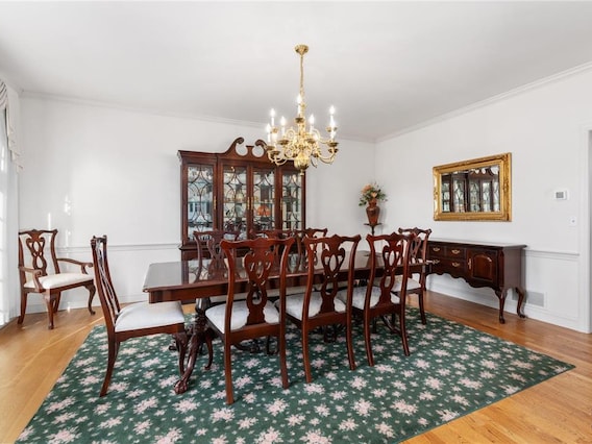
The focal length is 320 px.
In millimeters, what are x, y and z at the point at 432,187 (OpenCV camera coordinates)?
(1992, -510, 4654)

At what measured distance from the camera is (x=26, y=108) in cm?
382

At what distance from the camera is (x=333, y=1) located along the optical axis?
2.10 metres

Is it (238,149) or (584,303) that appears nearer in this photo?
(584,303)

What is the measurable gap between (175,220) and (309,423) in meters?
3.36

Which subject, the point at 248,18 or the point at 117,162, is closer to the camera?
the point at 248,18

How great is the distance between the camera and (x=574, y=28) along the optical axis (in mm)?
2359

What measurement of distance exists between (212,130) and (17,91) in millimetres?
2087

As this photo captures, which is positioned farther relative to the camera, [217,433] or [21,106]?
[21,106]

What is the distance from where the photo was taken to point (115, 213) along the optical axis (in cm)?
416

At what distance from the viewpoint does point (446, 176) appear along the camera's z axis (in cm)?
443

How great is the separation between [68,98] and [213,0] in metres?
2.78

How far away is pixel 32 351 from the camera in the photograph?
2779 mm

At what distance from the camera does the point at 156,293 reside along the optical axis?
1966 millimetres

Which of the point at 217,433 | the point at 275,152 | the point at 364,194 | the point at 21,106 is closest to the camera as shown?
the point at 217,433

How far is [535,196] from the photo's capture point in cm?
341

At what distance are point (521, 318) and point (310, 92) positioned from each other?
340 cm

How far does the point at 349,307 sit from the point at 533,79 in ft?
10.0

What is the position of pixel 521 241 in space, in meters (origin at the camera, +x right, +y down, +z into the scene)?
(2.54, 0.22, 3.55)

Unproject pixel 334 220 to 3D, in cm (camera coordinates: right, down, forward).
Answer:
(64, -3, 539)

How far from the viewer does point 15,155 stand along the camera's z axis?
3477 mm

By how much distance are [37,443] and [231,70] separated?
9.90 feet

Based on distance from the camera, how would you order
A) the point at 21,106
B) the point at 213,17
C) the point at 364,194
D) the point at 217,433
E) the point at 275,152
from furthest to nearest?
the point at 364,194
the point at 21,106
the point at 275,152
the point at 213,17
the point at 217,433
